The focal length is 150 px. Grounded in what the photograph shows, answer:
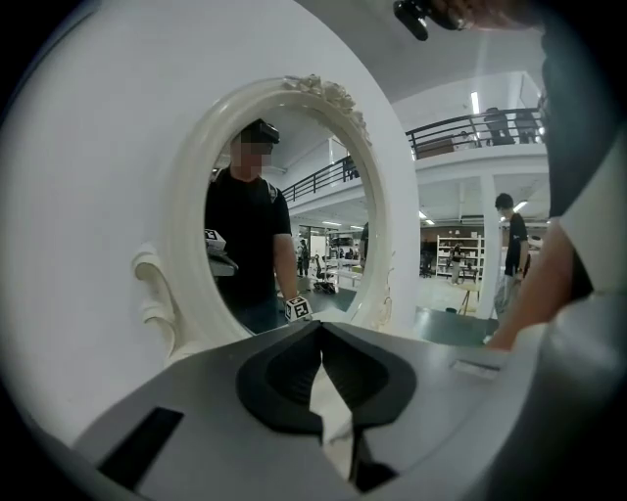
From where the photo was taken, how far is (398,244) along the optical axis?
1.843 feet

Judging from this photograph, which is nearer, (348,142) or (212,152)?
(212,152)

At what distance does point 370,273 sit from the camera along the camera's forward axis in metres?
0.466

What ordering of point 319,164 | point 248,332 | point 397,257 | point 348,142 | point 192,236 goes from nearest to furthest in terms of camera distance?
point 192,236 < point 248,332 < point 348,142 < point 397,257 < point 319,164

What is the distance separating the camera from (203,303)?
0.143 meters

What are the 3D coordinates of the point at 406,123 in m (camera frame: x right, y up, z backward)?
(1.948, 2.757, -2.337)

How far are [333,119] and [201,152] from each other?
35.0cm

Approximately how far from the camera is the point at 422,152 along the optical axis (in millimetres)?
2358

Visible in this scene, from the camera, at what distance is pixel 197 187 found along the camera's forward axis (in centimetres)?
13.8

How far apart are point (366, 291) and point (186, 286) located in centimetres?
44.7

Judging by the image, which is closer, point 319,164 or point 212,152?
point 212,152

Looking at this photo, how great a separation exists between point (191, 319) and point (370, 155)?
548 millimetres

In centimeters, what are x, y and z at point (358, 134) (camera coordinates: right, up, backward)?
(11.9, 33.3, -35.4)

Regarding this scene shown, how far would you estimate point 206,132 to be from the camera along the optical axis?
13.3 cm

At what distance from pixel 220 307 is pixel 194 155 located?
0.192 metres

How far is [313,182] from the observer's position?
5.014 metres

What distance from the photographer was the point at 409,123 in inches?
90.49
